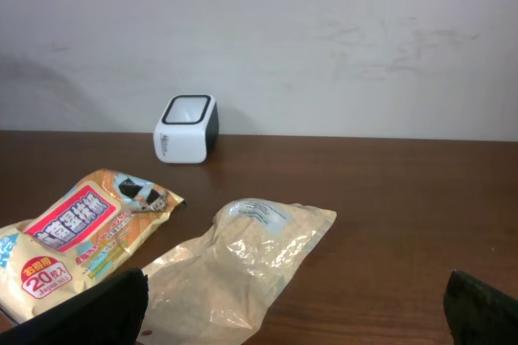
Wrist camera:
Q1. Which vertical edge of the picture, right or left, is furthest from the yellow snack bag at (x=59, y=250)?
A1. right

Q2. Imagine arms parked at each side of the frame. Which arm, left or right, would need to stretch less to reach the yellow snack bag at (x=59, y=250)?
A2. left

